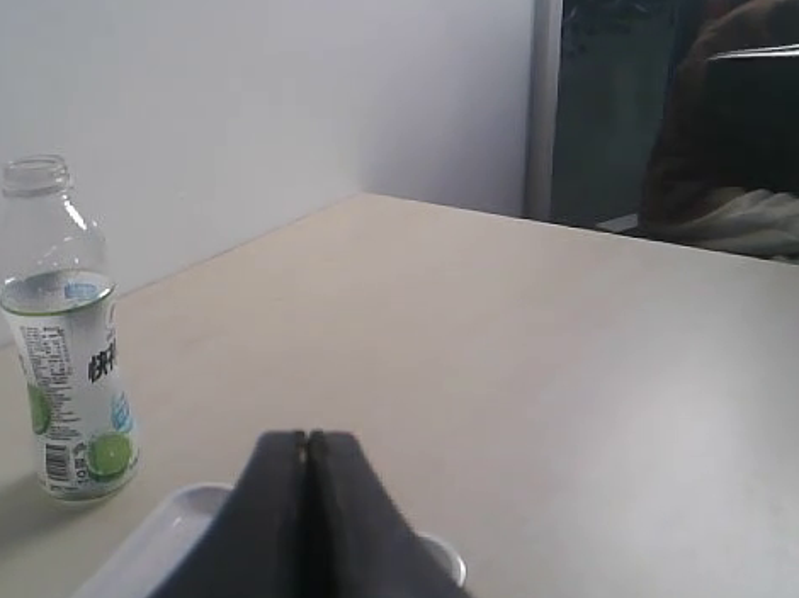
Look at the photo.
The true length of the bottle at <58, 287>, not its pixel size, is 22.4 cm.
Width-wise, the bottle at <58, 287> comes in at 6.0 cm.
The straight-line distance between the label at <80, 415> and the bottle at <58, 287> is 8.8 cm.
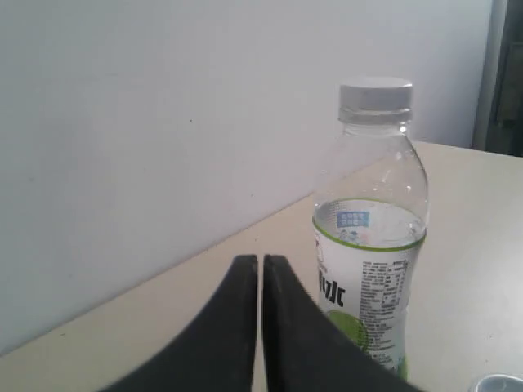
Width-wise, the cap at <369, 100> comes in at 3.8 cm.
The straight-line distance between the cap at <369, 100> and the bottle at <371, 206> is 6.1 cm.
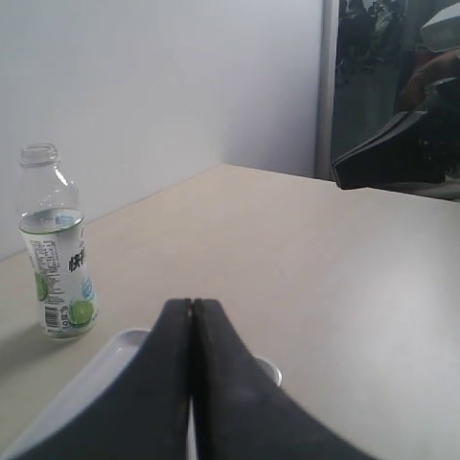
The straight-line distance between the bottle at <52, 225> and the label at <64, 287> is 7.9 cm.
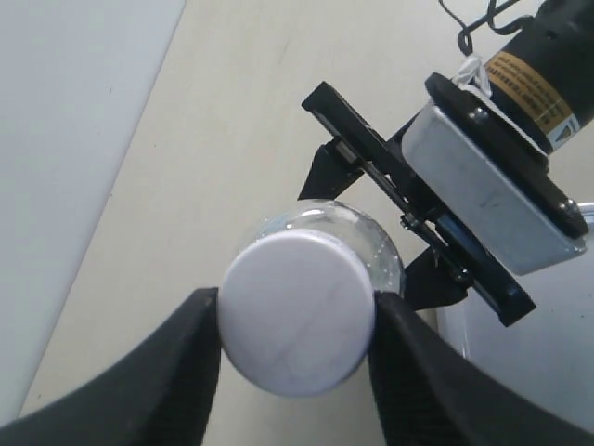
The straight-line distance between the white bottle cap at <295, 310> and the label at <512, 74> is 17.2 cm.
